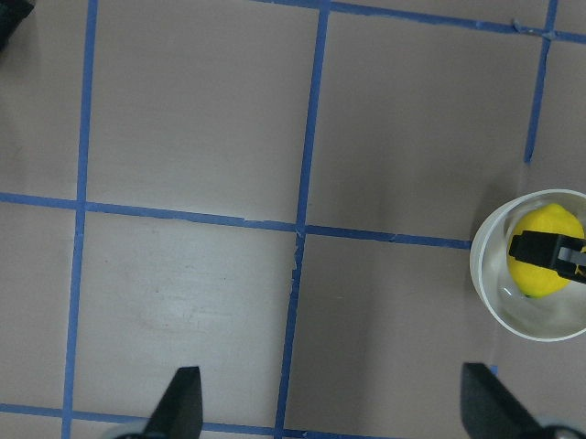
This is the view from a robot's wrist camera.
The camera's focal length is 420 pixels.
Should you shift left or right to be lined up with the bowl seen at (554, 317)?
right
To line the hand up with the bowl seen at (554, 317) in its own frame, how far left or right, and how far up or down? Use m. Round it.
right: 0.26, down: 0.08
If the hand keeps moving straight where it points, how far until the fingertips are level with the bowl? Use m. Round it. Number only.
0.28
